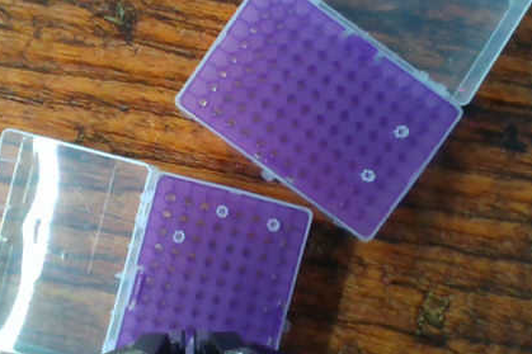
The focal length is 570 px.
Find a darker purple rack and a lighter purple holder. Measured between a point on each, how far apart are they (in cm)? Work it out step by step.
Darker purple rack: at (225, 236), depth ~ 28.9 cm
Lighter purple holder: at (299, 88), depth ~ 28.8 cm
Difference across the image ~ 8.3 cm
Depth difference = 28.9 - 28.8 = 0.1 cm
Total distance = sqrt(difference across the image**2 + depth difference**2) = sqrt(8.3**2 + 0.1**2) = 8.3 cm
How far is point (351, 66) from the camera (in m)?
0.287
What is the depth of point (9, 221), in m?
0.331
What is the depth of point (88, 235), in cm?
33.2
